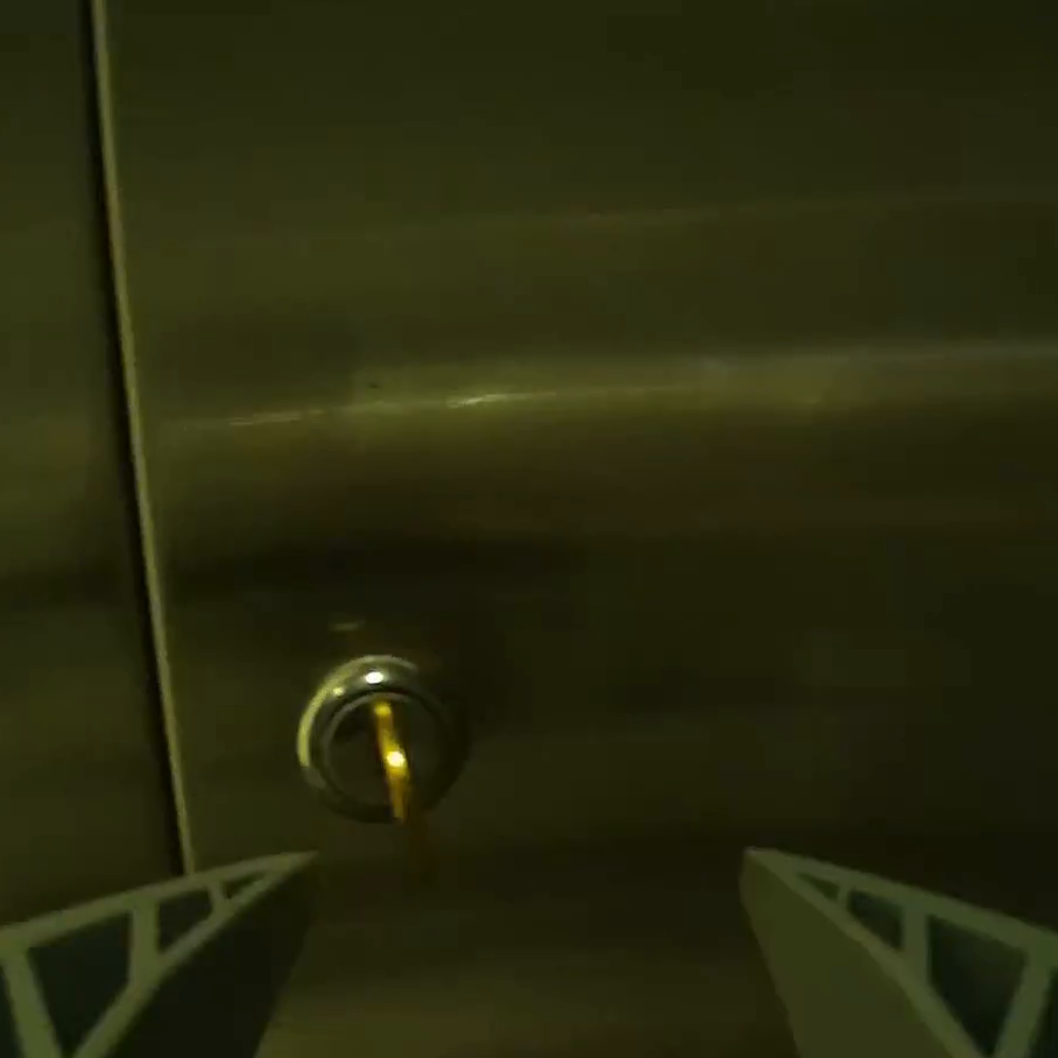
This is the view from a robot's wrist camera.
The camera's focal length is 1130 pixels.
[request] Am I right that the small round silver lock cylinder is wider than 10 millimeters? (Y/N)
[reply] Y
